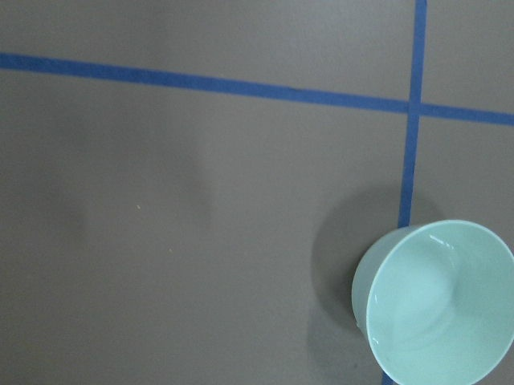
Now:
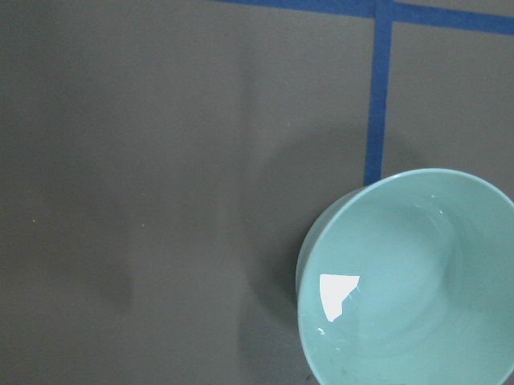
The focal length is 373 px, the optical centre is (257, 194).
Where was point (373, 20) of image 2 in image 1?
[406, 114]
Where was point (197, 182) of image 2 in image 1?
[285, 224]
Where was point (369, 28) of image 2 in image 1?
[403, 120]
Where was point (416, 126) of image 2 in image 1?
[434, 186]
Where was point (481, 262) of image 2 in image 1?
[480, 283]
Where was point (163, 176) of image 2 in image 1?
[262, 220]
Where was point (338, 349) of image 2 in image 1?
[380, 344]
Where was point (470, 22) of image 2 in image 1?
[471, 114]
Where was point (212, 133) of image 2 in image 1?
[296, 190]
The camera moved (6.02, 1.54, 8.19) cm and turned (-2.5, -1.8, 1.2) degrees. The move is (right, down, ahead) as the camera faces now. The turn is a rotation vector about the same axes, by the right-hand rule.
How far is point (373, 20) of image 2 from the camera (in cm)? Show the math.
Match in image 1: (406, 114)
Lens distortion: small
Corrected for the turn = (406, 114) rotated by (2.5, 1.8, -1.2) degrees = (420, 92)
Disparity in y = 92 - 20 = 72 px
Pixels from centre = 92 - 194 = -102 px
Depth = (focal length * move down - pixels from centre * move ahead) / disparity = (373 * 1.54 - (-102) * 8.19) / 72 = (574.42 - (-835.38)) / 72 = 1409.8 / 72 = 19.6 cm
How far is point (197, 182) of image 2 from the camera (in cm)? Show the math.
Match in image 1: (285, 224)
Lens distortion: small
Corrected for the turn = (285, 224) rotated by (2.5, 1.8, -1.2) degrees = (297, 207)
Disparity in x = 297 - 197 = 100 px
Pixels from centre = 297 - 257 = 40 px
Depth = (focal length * move right - pixels from centre * move ahead) / disparity = (373 * 6.02 - 40 * 8.19) / 100 = (2245.46 - 327.6) / 100 = 1917.86 / 100 = 19.2 cm
